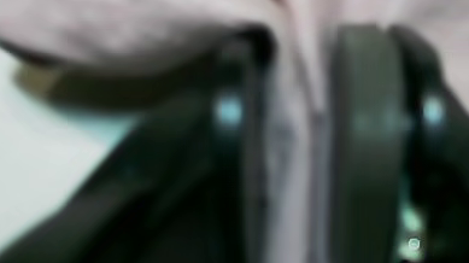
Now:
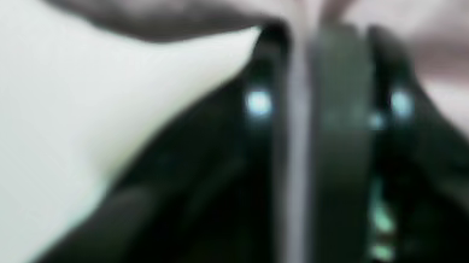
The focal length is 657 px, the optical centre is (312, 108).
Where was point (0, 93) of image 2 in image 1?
out of view
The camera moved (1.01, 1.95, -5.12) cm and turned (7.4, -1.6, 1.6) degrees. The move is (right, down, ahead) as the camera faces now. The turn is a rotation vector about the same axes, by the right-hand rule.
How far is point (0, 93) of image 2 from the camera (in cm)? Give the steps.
In image 1: out of view, so can't triangulate
Estimated depth ≈ 18.1 cm
